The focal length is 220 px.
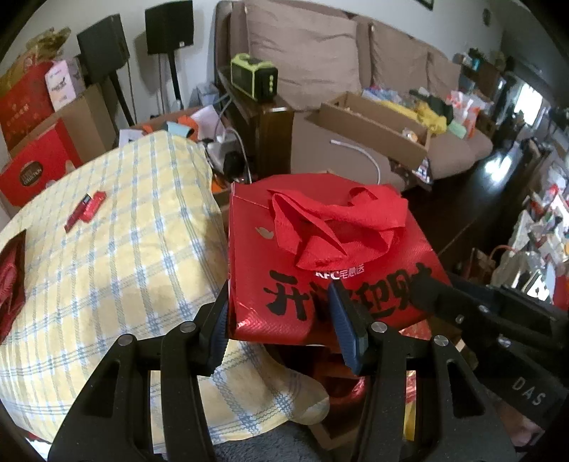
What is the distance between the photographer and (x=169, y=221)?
19.4 centimetres

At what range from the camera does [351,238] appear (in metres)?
0.14

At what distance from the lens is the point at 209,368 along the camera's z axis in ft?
0.21

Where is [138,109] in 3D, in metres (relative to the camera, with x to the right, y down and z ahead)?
(-0.701, -0.580, 0.779)

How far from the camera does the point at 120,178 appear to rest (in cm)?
23.4

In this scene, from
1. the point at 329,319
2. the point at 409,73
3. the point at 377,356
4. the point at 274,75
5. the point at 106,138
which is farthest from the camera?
the point at 409,73

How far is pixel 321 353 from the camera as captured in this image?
0.750ft

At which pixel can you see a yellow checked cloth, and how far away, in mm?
[107,249], 170 mm

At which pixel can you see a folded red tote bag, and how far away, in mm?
(331, 256), 134 mm

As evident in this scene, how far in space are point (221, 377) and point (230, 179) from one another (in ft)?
1.59

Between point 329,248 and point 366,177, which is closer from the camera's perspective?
point 329,248

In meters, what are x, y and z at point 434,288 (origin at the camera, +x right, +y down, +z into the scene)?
(0.085, 0.033, 0.098)

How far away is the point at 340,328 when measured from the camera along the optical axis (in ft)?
0.29

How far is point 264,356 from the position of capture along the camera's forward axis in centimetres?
13.9

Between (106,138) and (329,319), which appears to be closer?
(329,319)

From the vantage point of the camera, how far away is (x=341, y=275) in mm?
136

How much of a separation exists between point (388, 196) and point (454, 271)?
106.3 cm

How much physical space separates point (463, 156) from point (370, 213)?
3.753 feet

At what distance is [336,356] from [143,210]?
0.900 ft

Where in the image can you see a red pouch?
[11,284]
